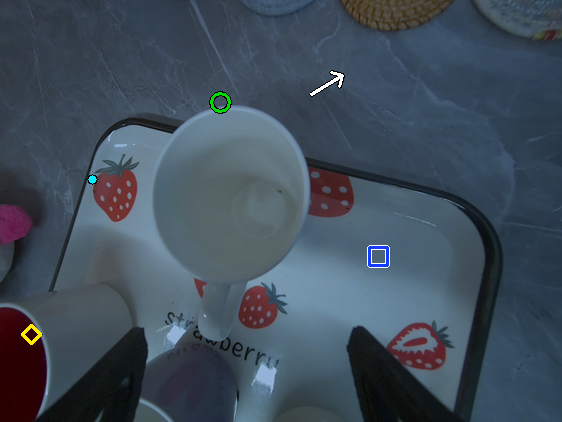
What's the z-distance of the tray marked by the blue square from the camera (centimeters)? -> 20 centimeters.
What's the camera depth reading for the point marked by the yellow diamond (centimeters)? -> 17 centimeters.
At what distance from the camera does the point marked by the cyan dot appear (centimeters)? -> 22 centimeters.
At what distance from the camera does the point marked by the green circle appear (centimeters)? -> 23 centimeters.
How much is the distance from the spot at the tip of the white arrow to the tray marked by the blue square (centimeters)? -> 15 centimeters.
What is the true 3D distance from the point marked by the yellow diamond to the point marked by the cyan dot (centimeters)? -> 13 centimeters.
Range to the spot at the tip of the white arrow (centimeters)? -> 22 centimeters.
